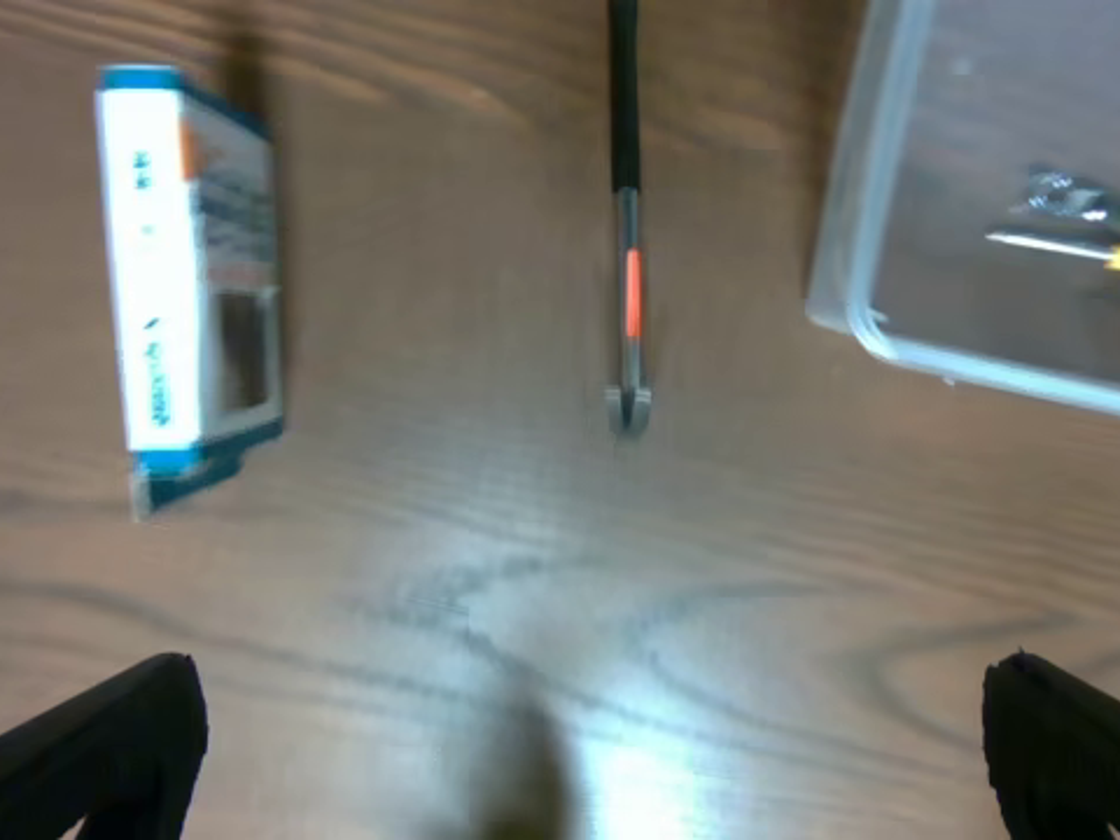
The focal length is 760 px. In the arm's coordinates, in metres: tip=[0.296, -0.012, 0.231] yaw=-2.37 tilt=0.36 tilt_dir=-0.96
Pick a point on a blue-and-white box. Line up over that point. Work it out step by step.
Blue-and-white box: pixel (185, 150)
Spot straight below the gripper: (589, 440)
Gap right in the picture ≈ -0.134 m
Gap up in the picture ≈ 0.106 m
Picture right, in the arm's axes = (cos(yaw), sin(yaw)) = (cos(-2.37), sin(-2.37)) = (-0.717, -0.697)
Picture up, in the arm's axes = (-sin(yaw), cos(yaw)) = (0.697, -0.717)
Move = gap right × picture right + gap up × picture up = -0.134 × (-0.717, -0.697) + 0.106 × (0.697, -0.717) = (0.170, 0.017) m
Goal = tip + move = (0.296, -0.012) + (0.170, 0.017) = (0.466, 0.005) m
Distance to move = √(0.170² + 0.017²) = 0.171 m
Already lined up (within 0.02 m)? 0.171 ≥ 0.02, so no
